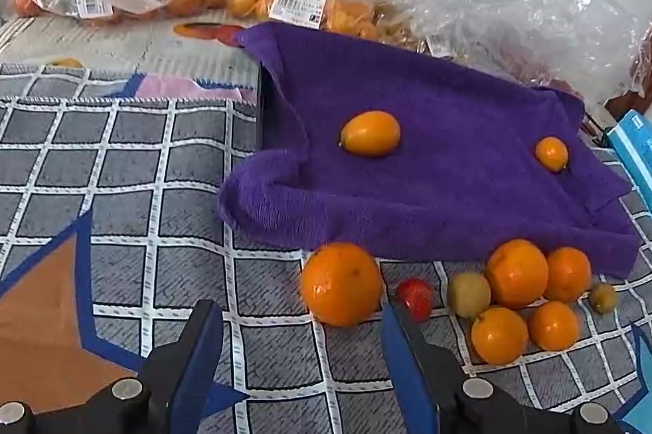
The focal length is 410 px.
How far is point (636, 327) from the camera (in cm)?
24.0
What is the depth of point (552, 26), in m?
0.352
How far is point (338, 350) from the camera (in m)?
0.188
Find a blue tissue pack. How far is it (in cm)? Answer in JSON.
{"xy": [649, 148], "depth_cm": 35.6}
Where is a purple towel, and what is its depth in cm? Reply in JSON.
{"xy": [461, 184], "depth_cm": 29.2}
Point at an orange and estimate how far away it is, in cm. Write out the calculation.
Pixel: (340, 274)
Opposite edges: (341, 243), (341, 326)
Apparent size = 326 − 243 = 83 px
Real size ≈ 3.9 cm
Distance = focal length × real size / apparent size = 410 × 3.9 / 83 = 19.3 cm
